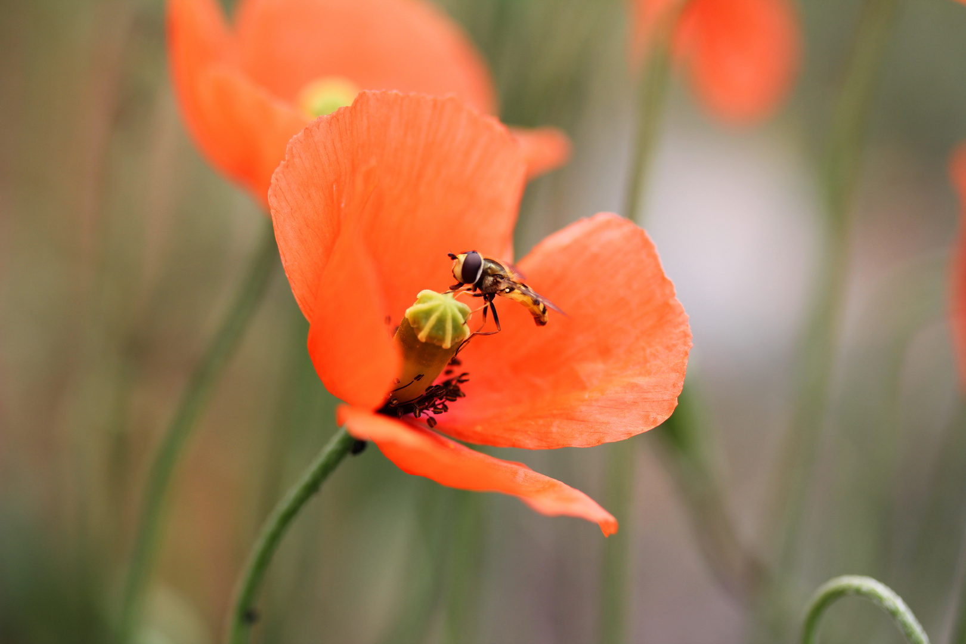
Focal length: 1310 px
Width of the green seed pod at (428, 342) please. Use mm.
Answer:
5 millimetres.
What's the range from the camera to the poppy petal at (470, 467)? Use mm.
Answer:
93 millimetres.
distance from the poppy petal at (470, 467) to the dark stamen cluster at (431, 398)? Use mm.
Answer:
24 millimetres.
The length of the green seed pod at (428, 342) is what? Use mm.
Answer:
10 millimetres.
